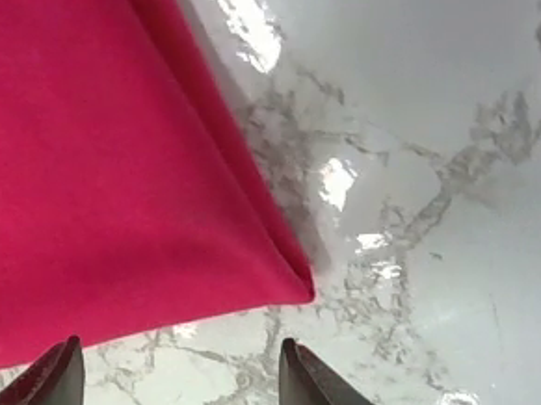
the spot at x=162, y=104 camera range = 6 inches
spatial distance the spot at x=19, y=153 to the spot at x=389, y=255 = 4 inches
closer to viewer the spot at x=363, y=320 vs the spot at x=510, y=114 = The spot at x=510, y=114
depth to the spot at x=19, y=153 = 7 inches
